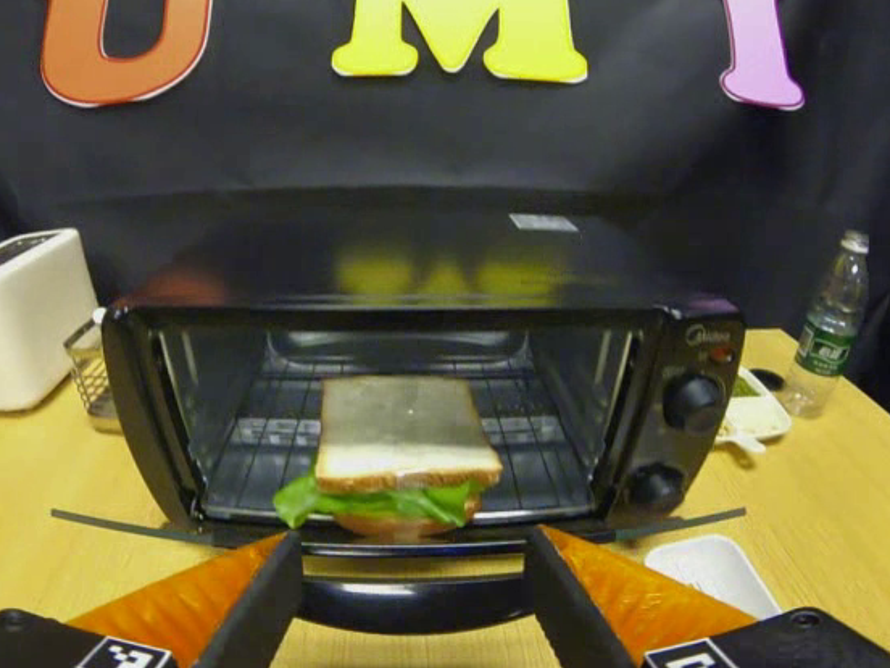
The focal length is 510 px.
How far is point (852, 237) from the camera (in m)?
0.354
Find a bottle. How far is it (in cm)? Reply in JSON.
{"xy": [827, 336], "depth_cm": 37.4}
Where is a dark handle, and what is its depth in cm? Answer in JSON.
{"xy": [463, 602], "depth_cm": 16.2}
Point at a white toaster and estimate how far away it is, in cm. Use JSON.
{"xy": [12, 304], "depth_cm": 36.5}
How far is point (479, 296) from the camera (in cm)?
23.3
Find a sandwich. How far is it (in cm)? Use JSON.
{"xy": [399, 481], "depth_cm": 25.2}
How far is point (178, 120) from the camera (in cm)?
55.8
